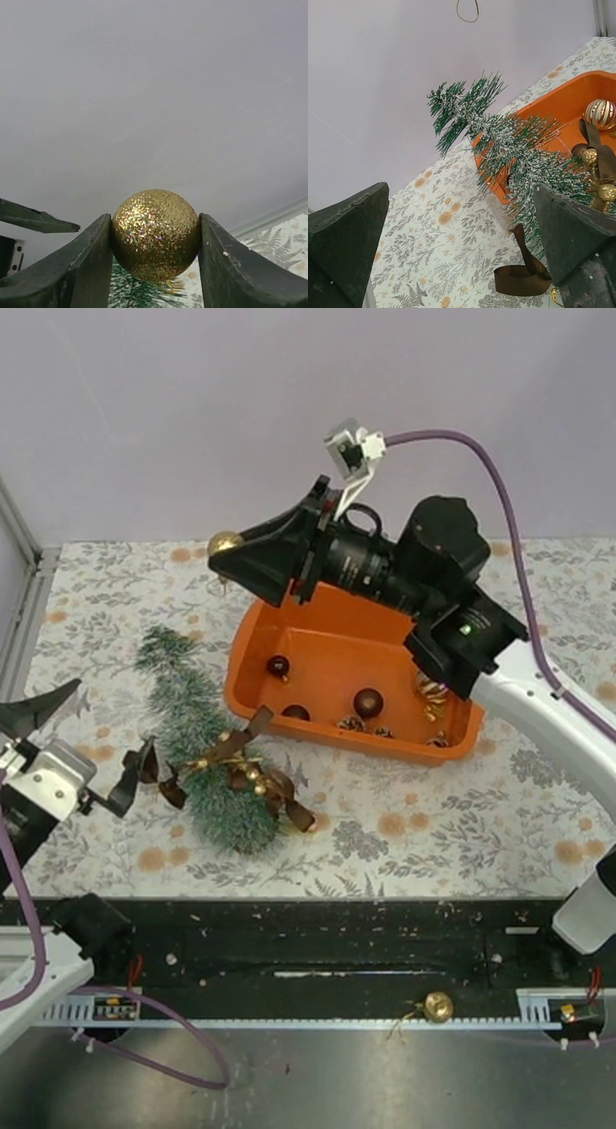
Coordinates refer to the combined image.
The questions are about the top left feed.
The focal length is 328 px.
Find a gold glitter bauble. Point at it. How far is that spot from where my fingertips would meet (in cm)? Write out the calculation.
Where the fingertips would meet: at (153, 223), depth ≈ 14.9 cm
Gold glitter bauble: at (156, 235), depth ≈ 12.2 cm
Forward = object depth − fingertip depth = 12.2 − 14.9 = -2.7 cm
Right of the fingertips ≈ 0.1 cm
Down from the fingertips ≈ 0.1 cm
Straight-line distance = √(forward² + right² + down²) = √((-2.7)² + 0.1² + 0.1²) = 2.7 cm
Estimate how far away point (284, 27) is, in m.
0.598
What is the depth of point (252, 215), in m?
0.820
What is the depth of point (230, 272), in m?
0.084
